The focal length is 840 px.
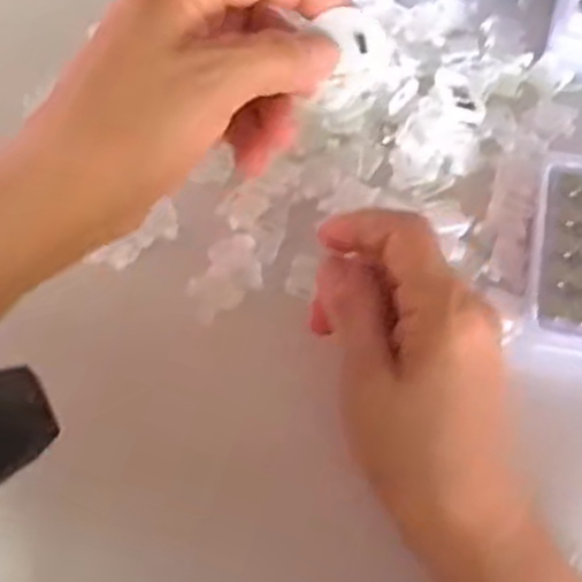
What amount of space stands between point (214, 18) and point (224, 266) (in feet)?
0.437

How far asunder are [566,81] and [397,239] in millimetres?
162

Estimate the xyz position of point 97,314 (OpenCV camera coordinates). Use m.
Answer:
(-0.083, 0.008, 0.386)

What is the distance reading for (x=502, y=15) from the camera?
436mm

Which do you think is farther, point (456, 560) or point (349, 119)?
point (349, 119)

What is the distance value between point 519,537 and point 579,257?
13.0 cm

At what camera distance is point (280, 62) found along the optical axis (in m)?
0.289

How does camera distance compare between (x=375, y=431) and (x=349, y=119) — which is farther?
(x=349, y=119)

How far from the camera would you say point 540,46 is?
1.399 feet

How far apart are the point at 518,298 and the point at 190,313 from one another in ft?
0.488

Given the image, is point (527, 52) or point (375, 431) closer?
point (375, 431)

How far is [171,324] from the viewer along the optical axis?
38.6 cm

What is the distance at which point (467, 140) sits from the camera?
0.411 m

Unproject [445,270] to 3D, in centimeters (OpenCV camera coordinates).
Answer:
(5.8, -0.8, 31.1)

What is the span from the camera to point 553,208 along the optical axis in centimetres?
38.1

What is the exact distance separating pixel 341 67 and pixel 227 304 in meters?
0.130

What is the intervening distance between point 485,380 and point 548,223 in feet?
0.342

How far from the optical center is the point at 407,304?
31.3cm

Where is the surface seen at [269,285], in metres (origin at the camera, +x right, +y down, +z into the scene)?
(-0.009, -0.003, 0.395)

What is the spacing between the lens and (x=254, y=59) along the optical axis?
11.06 inches

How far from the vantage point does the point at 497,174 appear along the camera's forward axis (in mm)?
401
